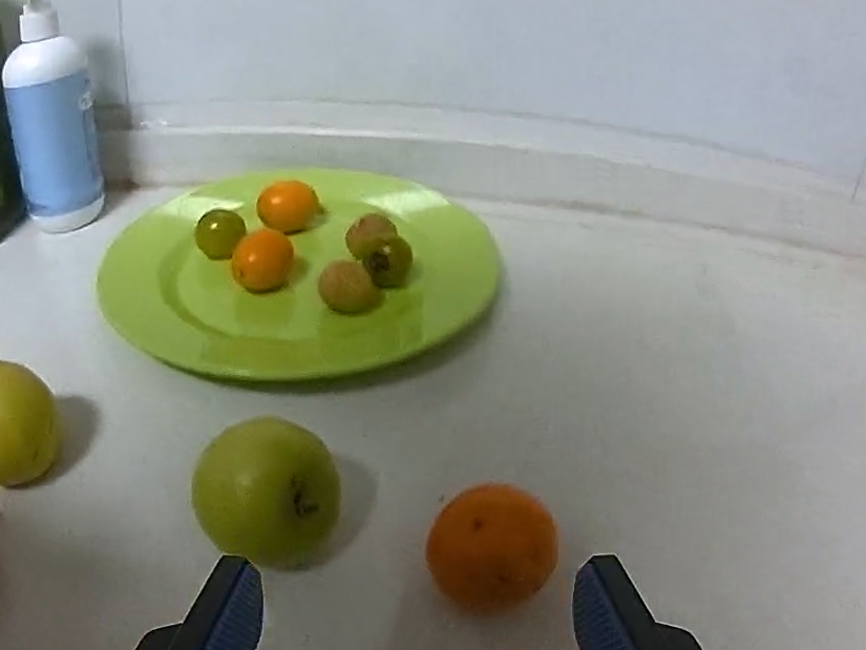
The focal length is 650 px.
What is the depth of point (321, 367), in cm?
27.2
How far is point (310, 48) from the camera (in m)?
0.396
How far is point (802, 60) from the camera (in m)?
0.372
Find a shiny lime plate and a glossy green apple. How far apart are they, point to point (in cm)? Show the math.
Shiny lime plate: at (189, 311), depth ≈ 31.4 cm
Glossy green apple: at (266, 490), depth ≈ 18.9 cm
Difference across the image ≈ 10.0 cm
Depth difference = 31.4 - 18.9 = 12.5 cm
Total distance = sqrt(difference across the image^2 + depth difference^2) = sqrt(10.0^2 + 12.5^2) = 16.0 cm
